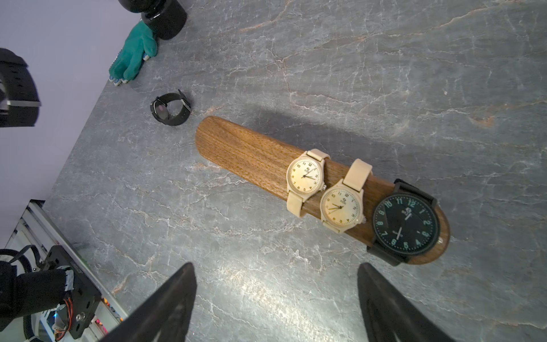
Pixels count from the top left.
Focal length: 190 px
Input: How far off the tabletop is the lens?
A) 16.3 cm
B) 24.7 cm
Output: B) 24.7 cm
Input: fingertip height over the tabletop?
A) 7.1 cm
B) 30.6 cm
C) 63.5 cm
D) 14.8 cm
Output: D) 14.8 cm
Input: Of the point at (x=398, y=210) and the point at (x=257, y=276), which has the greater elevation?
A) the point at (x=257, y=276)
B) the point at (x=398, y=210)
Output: B) the point at (x=398, y=210)
